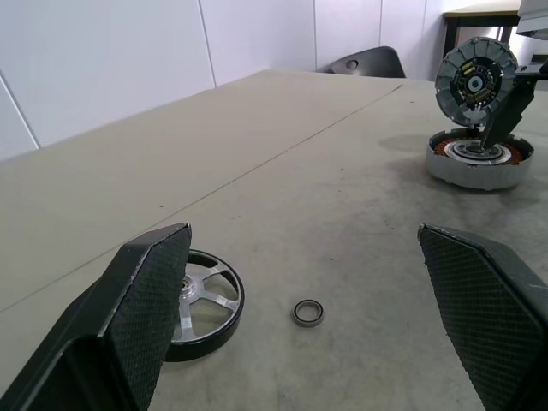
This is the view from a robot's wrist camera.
Question: In the actual world, the point at x=335, y=343 is how far from the point at x=350, y=113?
Answer: Approx. 413 millimetres

Question: In the actual world, the point at x=166, y=186 is how far from the point at x=236, y=278?
Answer: Approx. 196 millimetres

Question: In the actual world, the point at x=402, y=230 is how far from the point at x=471, y=369?
Answer: Approx. 208 millimetres

Question: What distance is the point at x=402, y=230 from the camera at?
Answer: Approx. 275 millimetres

Question: Which has the larger distance to the camera, the point at x=166, y=186 or the point at x=471, y=369?
Answer: The point at x=166, y=186

Question: With the point at x=335, y=343 as zero, what's the depth of the point at x=350, y=113?
Answer: Approx. 332 millimetres

Question: How far away from the viewer does the point at x=206, y=307 sit?
Answer: Approx. 221 millimetres

